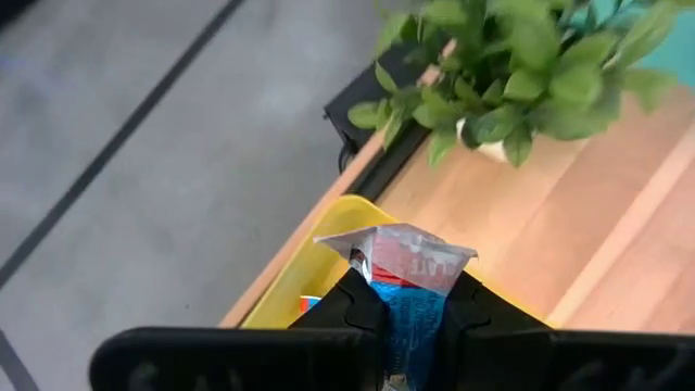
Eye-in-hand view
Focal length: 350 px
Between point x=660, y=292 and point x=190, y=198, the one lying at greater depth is point x=190, y=198.
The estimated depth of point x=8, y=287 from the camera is 138cm.
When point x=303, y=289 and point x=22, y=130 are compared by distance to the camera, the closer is point x=303, y=289.
